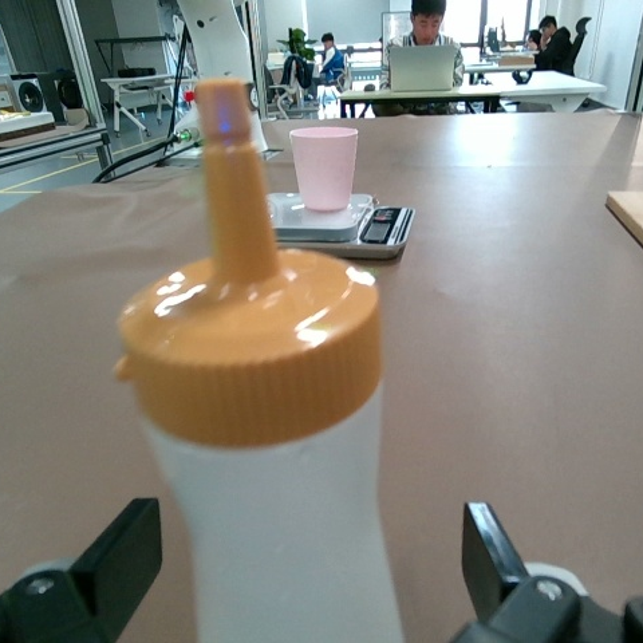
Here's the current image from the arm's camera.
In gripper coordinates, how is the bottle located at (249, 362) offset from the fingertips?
left by 1 centimeter / up by 6 centimeters / back by 7 centimeters
